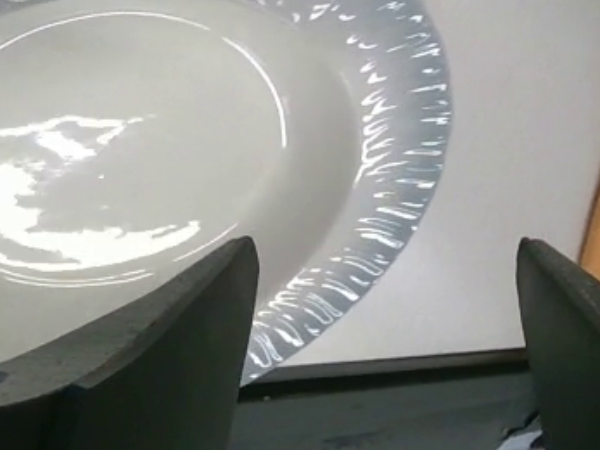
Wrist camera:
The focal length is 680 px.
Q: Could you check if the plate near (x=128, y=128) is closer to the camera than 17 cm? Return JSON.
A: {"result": false}
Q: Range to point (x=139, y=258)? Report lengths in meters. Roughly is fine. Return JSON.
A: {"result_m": 0.26}
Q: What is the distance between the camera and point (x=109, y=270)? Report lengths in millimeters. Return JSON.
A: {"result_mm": 263}
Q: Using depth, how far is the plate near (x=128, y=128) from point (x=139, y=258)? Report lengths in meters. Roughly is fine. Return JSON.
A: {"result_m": 0.06}
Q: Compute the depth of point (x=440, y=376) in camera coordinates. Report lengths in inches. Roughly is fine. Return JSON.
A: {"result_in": 18}
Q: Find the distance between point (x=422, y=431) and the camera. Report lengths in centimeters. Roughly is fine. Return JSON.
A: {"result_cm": 51}
